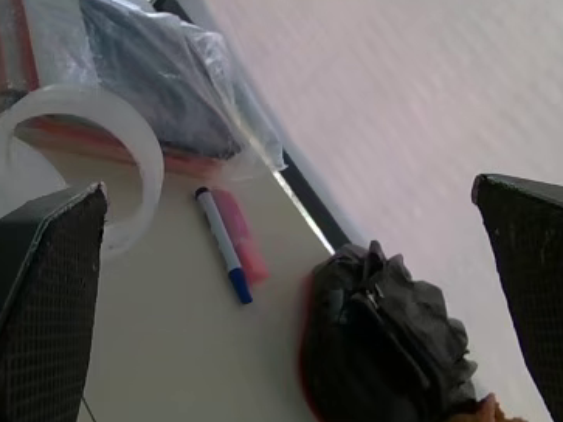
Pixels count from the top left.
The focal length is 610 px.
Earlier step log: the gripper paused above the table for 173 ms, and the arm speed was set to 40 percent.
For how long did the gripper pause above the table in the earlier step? 173 ms
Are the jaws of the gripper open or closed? Open
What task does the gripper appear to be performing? The open gripper appears to be approaching the items on a table, possibly to pick one up.
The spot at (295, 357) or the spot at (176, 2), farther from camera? the spot at (176, 2)
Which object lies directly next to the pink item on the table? A pen-like marker with a blue end lies directly next to the pink item.
